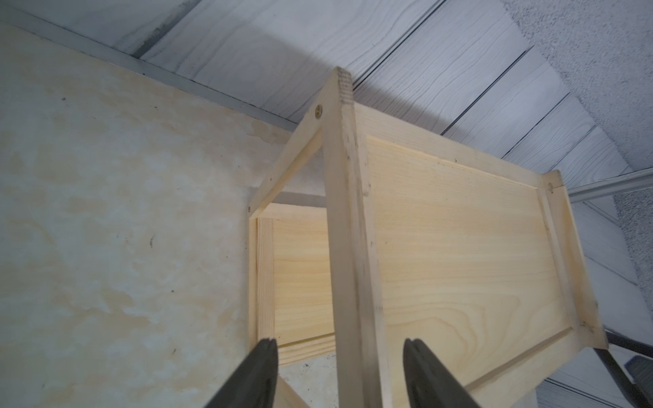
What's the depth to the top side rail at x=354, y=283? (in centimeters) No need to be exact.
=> 9 cm
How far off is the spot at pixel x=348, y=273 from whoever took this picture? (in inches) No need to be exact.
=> 4 in
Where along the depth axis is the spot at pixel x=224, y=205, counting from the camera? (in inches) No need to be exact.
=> 11 in
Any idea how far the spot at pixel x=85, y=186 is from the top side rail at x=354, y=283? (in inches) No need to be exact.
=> 11 in
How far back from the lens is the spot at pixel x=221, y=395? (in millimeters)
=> 65 mm
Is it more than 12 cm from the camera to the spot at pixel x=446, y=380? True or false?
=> False
